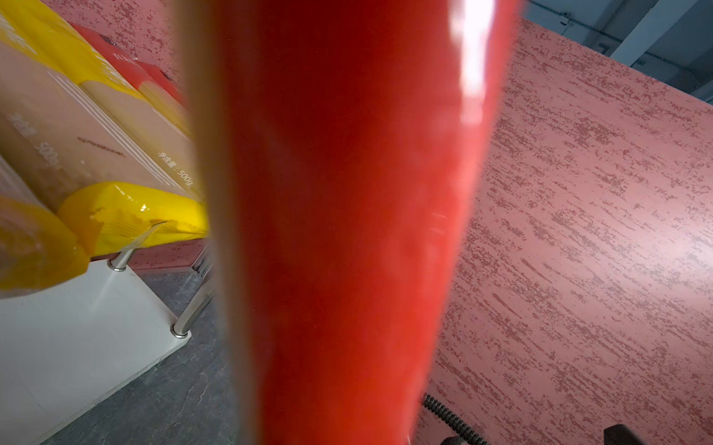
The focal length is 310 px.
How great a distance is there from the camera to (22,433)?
0.906ft

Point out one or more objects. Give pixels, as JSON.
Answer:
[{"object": "red pack", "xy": [341, 216]}]

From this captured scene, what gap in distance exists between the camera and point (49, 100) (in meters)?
0.138

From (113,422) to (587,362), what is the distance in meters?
0.791

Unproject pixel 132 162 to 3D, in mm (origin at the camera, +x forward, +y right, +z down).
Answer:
(152, -119, -30)

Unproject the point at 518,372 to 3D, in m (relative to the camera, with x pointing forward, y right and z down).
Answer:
(0.666, 0.315, 0.275)

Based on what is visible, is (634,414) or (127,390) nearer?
(127,390)

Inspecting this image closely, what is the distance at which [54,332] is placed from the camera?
0.360m

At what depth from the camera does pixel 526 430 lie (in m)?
0.657

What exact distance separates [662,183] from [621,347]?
0.292 m

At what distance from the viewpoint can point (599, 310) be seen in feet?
2.107

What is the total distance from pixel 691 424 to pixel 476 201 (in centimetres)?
48.2

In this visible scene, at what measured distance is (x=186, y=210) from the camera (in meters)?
0.160

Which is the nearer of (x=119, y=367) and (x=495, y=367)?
(x=119, y=367)

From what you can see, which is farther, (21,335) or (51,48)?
(21,335)

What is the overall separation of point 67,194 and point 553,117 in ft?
2.605

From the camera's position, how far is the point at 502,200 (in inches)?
27.25

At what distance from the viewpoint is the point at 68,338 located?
14.51 inches
